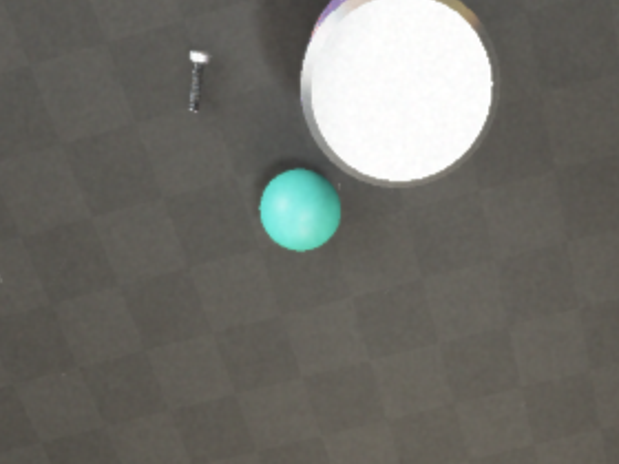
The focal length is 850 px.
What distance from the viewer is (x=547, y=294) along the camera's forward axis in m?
0.456

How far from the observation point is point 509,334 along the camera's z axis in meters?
0.463

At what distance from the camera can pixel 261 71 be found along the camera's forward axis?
42.7 centimetres

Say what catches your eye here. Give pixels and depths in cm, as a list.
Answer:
- can [399,82]: 31.7 cm
- bolt [197,76]: 42.2 cm
- ball [299,208]: 40.5 cm

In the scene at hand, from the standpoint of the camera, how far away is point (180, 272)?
45.9cm
